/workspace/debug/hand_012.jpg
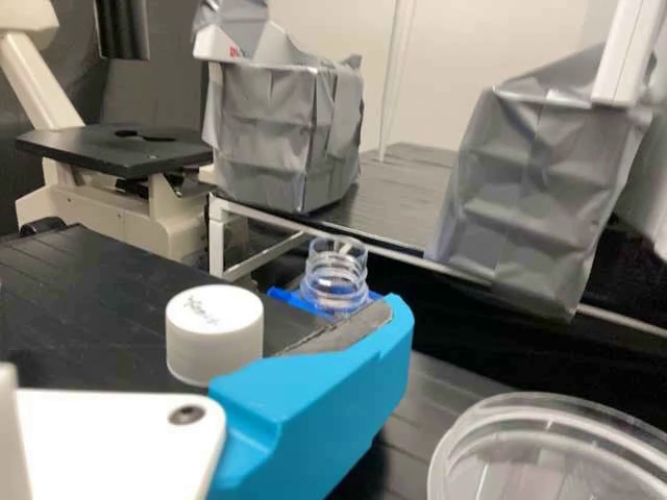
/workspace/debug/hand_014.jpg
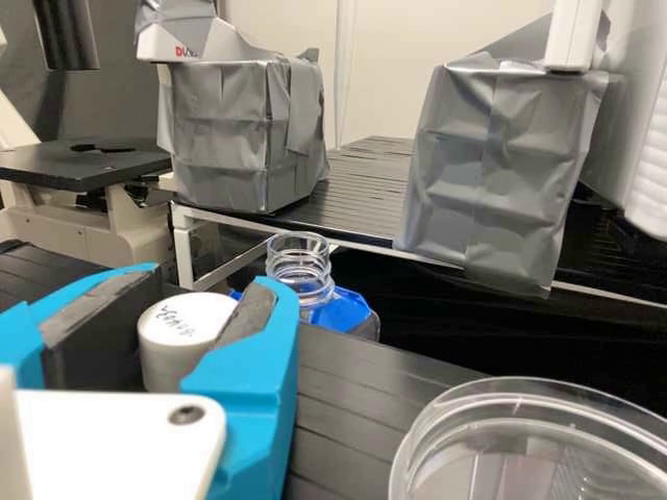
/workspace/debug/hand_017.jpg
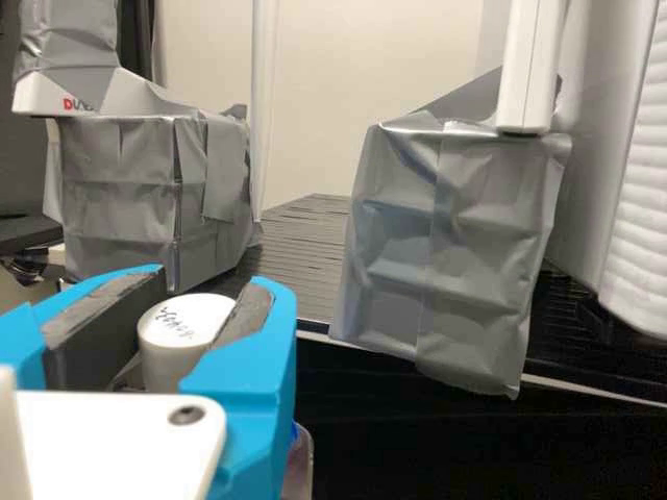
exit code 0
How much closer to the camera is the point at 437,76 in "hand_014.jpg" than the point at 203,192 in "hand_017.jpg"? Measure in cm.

4.7 centimeters

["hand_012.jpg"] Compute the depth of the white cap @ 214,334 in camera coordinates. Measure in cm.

17.1 centimeters

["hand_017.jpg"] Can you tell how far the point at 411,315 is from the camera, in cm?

21.8 centimeters

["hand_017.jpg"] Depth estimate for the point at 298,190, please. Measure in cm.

92.8 centimeters

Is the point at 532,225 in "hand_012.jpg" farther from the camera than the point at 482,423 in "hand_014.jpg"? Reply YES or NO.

YES

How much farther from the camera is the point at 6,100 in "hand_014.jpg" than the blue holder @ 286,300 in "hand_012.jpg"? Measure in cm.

25.3 centimeters

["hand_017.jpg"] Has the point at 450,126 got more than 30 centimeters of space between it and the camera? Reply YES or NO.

NO

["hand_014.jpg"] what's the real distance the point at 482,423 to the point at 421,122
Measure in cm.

17.1 centimeters

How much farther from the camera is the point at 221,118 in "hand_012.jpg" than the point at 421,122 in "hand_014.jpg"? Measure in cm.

11.8 centimeters

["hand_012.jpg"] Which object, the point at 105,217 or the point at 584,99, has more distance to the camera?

The point at 105,217

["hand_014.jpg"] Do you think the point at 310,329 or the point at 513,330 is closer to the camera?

The point at 310,329

